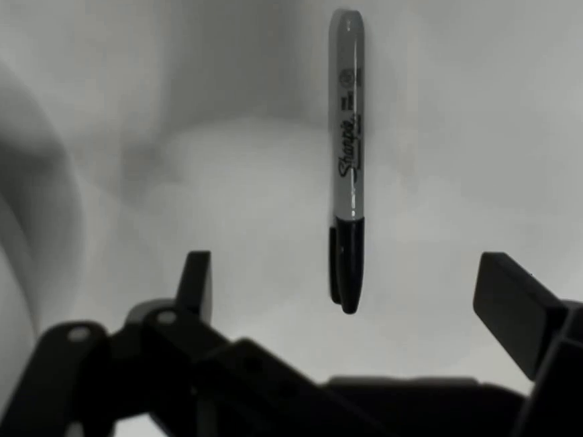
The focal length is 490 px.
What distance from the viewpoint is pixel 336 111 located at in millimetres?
208

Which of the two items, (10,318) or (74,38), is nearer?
(74,38)

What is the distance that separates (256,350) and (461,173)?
0.561 feet

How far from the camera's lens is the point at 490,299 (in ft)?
0.51

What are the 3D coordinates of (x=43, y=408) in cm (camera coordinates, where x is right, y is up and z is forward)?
(-4.3, -3.3, 8.3)

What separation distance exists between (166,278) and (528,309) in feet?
0.49

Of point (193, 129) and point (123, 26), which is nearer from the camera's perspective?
point (123, 26)

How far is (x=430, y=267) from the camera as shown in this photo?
0.25 m

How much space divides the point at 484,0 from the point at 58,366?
20.5 centimetres

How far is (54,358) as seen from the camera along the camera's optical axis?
96 millimetres

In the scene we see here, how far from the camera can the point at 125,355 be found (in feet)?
0.35

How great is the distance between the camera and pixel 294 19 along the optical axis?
7.61 inches

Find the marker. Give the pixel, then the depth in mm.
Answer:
[349, 139], 209 mm

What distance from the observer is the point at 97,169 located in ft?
0.65

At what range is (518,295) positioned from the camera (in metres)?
0.14

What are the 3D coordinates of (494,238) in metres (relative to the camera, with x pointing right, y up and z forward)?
(0.100, -0.010, 0.255)

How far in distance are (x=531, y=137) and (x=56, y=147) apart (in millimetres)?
209

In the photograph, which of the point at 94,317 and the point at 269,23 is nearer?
the point at 269,23
